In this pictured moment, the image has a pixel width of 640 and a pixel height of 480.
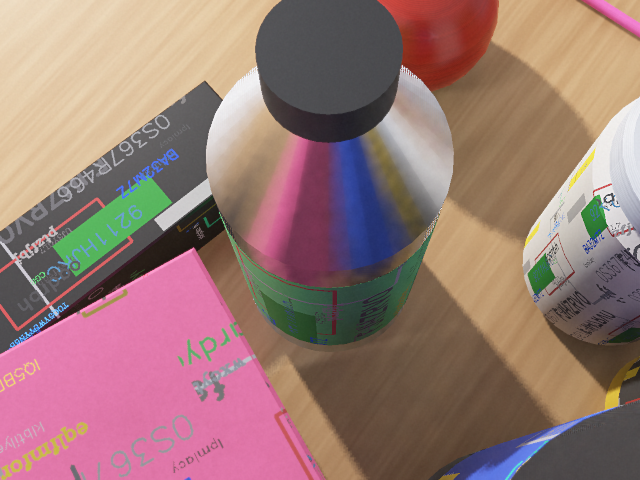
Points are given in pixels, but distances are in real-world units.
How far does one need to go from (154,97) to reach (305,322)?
13.9cm

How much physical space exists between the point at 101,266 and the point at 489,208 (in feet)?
0.512

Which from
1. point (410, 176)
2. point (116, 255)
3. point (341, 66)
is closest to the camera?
point (341, 66)

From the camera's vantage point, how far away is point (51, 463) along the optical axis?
0.135 metres

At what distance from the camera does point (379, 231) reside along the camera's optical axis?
191 millimetres

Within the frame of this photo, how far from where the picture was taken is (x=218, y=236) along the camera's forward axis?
32.2cm

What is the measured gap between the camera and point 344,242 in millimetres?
191

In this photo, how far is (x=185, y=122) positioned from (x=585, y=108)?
17.0cm

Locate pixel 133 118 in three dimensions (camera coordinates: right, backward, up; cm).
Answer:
(-8.1, -33.9, 5.3)

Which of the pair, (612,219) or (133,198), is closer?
(612,219)

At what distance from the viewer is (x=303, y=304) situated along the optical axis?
0.235 m

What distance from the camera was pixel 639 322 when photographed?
26.2cm

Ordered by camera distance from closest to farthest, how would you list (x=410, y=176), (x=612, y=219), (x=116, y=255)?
(x=410, y=176), (x=612, y=219), (x=116, y=255)

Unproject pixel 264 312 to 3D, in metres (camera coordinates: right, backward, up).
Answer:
(-0.020, -0.288, -0.027)

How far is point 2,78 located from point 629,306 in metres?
0.273

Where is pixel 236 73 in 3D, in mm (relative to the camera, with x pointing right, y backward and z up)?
(-37, -345, 73)

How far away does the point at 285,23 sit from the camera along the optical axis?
0.528ft

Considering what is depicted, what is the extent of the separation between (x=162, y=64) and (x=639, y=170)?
217mm

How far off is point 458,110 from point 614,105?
6.7 cm

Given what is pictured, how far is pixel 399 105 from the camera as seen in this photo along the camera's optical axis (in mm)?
180

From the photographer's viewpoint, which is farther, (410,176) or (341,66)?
(410,176)

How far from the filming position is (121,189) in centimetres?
28.9

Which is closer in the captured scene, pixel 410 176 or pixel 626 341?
pixel 410 176
